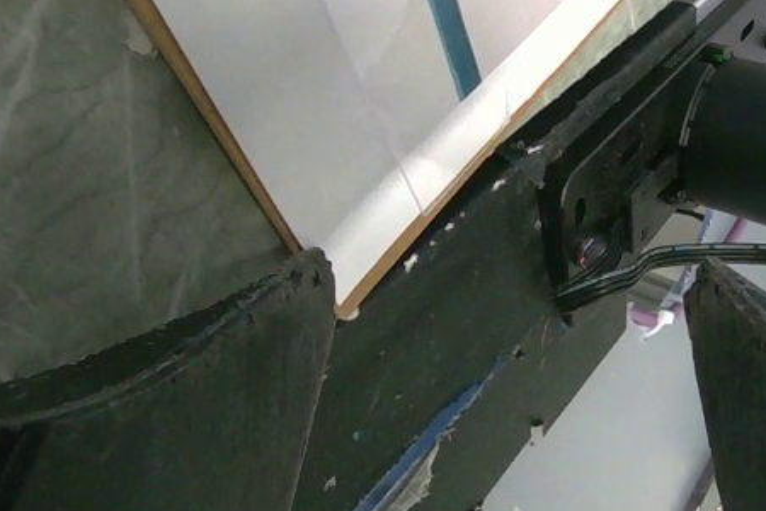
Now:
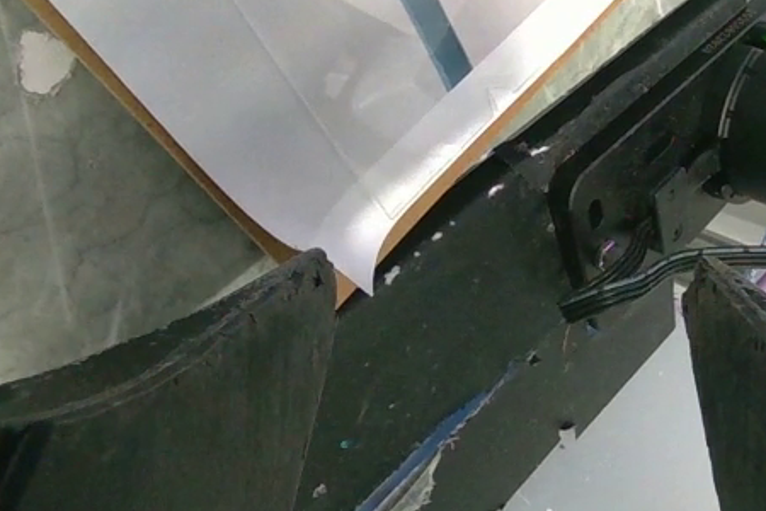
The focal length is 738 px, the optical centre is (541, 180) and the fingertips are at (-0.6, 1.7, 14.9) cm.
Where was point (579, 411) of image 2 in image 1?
[547, 408]
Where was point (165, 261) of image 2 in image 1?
[226, 236]
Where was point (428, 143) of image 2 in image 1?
[450, 140]
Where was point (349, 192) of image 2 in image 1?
[389, 175]
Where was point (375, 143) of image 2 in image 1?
[409, 135]
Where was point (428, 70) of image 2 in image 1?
[446, 81]
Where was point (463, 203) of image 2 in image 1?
[471, 196]
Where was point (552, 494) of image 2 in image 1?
[519, 493]
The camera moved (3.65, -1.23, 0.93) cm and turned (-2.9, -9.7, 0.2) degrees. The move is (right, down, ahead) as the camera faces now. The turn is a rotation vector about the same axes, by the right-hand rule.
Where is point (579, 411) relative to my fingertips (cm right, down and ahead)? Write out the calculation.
Match in image 1: (547, 408)
Lens distortion: small
Corrected for the turn = (547, 408) rotated by (2.9, 9.7, -0.2) degrees = (673, 371)
Parallax in x = 673 - 579 = 94 px
Pixels from centre = 673 - 541 = 132 px
Depth = (focal length * move right - pixels from centre * move ahead) / parallax = (738 * 3.65 - 132 * 0.93) / 94 = (2693.7 - 122.76) / 94 = 2570.94 / 94 = 27.4 cm
Right of the camera = (x - centre x) * depth / focal length = (579 - 541) * 27.4 / 738 = 1.4 cm
Down from the camera = (y - centre y) * depth / focal length = (411 - 180) * 27.4 / 738 = 8.6 cm
Offset = (right, down, depth) - fingertips = (1.4, 8.6, 27.4) - (-0.6, 1.7, 14.9) = (2.0, 6.9, 12.5) cm
If I closed now, would that point be between the fingertips? no
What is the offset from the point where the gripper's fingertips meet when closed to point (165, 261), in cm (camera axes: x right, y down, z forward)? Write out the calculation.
Match in image 1: (226, 236)
Lens distortion: small
Corrected for the turn = (226, 236) rotated by (2.9, 9.7, -0.2) degrees = (366, 197)
Parallax in x = 366 - 165 = 201 px
Pixels from centre = 366 - 541 = -175 px
Depth = (focal length * move right - pixels from centre * move ahead) / parallax = (738 * 3.65 - (-175) * 0.93) / 201 = (2693.7 - (-162.75)) / 201 = 2856.45 / 201 = 14.2 cm
Right of the camera = (x - centre x) * depth / focal length = (165 - 541) * 14.2 / 738 = -7.2 cm
Down from the camera = (y - centre y) * depth / focal length = (261 - 180) * 14.2 / 738 = 1.6 cm
Offset = (right, down, depth) - fingertips = (-7.2, 1.6, 14.2) - (-0.6, 1.7, 14.9) = (-6.6, -0.1, -0.7) cm
If I closed now, would that point be between the fingertips? no
